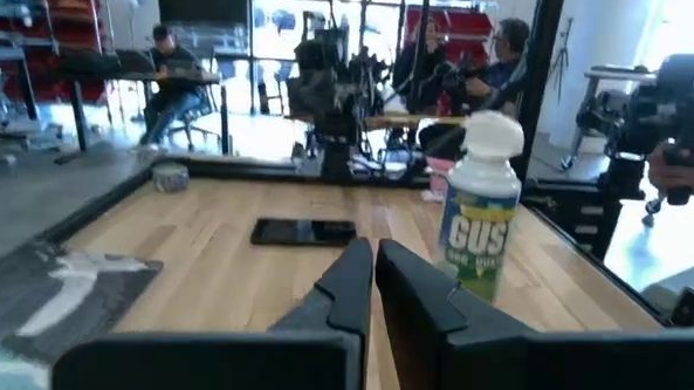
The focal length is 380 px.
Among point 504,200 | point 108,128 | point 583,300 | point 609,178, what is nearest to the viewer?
point 504,200

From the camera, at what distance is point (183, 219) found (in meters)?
0.586

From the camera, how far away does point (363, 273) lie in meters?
0.079

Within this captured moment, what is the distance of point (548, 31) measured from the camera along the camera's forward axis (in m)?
0.641

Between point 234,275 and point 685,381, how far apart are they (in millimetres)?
456

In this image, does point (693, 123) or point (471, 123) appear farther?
point (693, 123)

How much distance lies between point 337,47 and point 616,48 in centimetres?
414.3

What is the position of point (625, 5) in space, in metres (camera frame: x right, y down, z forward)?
(2.594, -1.766, 3.501)

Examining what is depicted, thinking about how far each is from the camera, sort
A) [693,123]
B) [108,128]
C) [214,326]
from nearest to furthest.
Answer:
[214,326] → [693,123] → [108,128]

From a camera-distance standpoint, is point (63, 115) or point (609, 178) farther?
point (63, 115)

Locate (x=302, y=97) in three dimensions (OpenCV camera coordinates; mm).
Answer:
(-65, -141, 549)

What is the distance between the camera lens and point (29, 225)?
2301 millimetres

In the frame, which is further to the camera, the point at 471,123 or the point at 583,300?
the point at 583,300

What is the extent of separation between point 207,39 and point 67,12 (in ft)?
4.726

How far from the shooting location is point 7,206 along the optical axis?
252.8 cm

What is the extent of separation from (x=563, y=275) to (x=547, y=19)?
430mm

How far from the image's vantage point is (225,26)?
3.494 metres

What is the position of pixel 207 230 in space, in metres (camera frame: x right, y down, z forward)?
(-0.206, 0.052, 0.558)

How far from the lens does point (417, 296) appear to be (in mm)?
70

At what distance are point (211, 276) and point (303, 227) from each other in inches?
6.53

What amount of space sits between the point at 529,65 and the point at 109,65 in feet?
12.533

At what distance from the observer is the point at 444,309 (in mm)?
65

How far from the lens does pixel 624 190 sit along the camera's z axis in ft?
2.456
